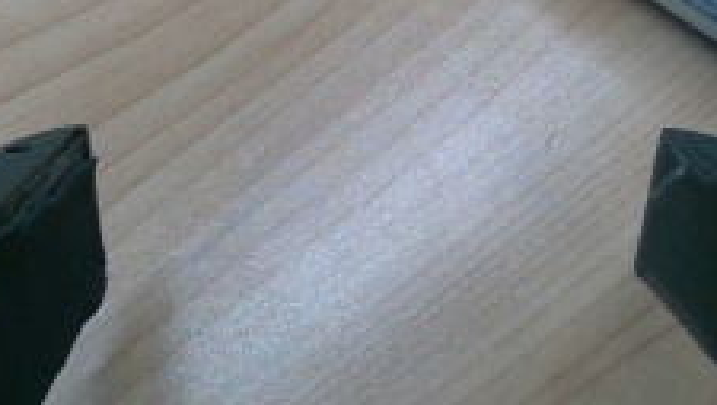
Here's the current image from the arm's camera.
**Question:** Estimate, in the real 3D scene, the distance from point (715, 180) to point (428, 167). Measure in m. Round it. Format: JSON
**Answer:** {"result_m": 0.06}

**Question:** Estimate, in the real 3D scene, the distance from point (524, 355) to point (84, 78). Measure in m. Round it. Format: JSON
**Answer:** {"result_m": 0.10}

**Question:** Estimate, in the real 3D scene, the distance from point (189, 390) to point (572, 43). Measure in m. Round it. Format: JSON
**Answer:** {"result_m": 0.10}

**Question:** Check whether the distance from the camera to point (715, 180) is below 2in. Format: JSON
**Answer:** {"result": false}

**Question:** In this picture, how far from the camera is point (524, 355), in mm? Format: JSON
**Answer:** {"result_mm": 118}

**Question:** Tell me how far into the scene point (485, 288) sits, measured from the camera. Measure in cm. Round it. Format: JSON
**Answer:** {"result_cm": 12}

